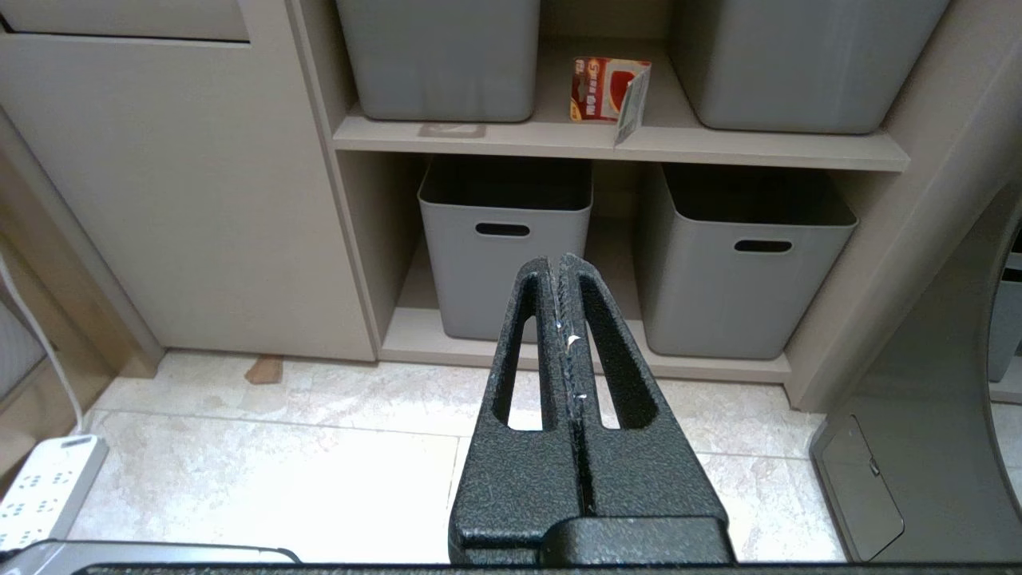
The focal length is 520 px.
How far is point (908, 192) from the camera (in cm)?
62.5
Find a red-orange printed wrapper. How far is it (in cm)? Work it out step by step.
Position in the image: (601, 78)
Edge pixels: (607, 120), (612, 58)
Size in the image = sqrt((612 - 607)^2 + (120 - 58)^2) = 62 px
Actual size ≈ 7.8 cm
Depth = focal length * actual size / size in the image = 520 * 7.8 / 62 = 65.4 cm
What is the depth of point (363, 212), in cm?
78.8
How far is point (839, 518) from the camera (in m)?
0.717
